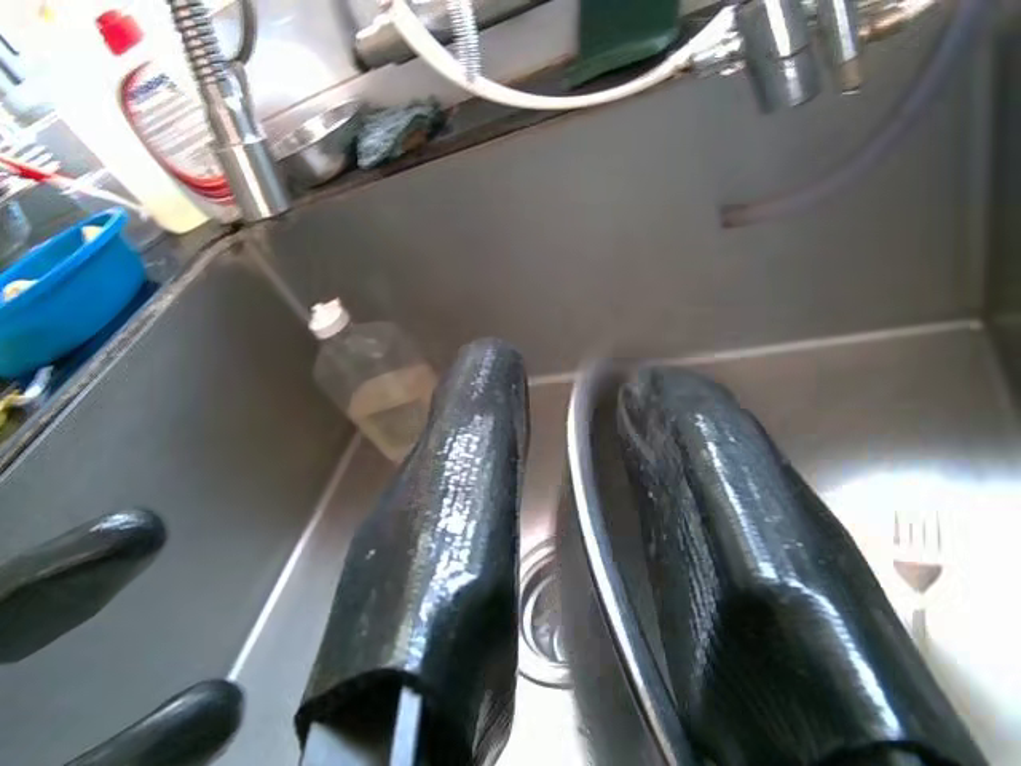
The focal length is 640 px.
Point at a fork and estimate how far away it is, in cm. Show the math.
Location: (916, 530)
Edge pixels: (915, 513), (924, 649)
Apparent span = sqrt((924 - 915)^2 + (649 - 513)^2) = 136 px
Real span ≈ 7.5 cm
Depth = focal length * real span / apparent span = 640 * 7.5 / 136 = 35.3 cm
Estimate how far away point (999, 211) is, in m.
0.35
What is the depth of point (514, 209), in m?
0.45
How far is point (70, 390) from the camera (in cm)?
41.7
